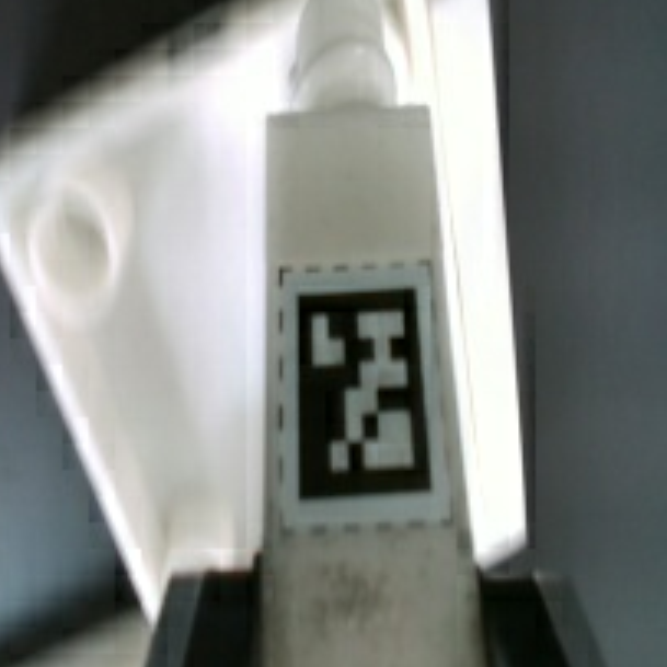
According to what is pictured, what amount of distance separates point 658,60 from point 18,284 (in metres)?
0.28

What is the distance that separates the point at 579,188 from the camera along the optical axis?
245 millimetres

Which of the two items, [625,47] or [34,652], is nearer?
[625,47]

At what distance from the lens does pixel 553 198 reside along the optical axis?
0.804ft

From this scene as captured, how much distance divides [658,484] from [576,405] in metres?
0.07

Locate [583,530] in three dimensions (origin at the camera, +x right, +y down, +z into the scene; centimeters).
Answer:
(14.9, 6.6, 31.2)

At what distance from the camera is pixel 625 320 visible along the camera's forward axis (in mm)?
270

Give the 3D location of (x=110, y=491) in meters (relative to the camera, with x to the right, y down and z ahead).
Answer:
(-0.099, 0.039, 0.231)

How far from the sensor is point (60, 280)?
216 millimetres

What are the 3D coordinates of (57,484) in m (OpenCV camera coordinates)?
(-0.137, 0.042, 0.259)

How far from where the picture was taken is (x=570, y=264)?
25.7cm

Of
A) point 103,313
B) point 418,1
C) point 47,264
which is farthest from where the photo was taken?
point 103,313

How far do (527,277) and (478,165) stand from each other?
6.8 cm

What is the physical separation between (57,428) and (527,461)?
0.24 meters

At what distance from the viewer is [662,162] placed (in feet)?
0.81

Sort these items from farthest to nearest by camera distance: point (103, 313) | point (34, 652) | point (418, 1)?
point (34, 652) → point (103, 313) → point (418, 1)

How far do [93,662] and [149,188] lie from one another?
163 millimetres

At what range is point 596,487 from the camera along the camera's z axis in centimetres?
30.3

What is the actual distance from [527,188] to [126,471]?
7.96 inches

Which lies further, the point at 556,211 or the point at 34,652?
the point at 34,652

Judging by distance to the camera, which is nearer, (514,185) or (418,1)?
(418,1)

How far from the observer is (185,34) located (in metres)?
0.20

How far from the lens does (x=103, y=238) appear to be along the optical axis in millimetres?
221
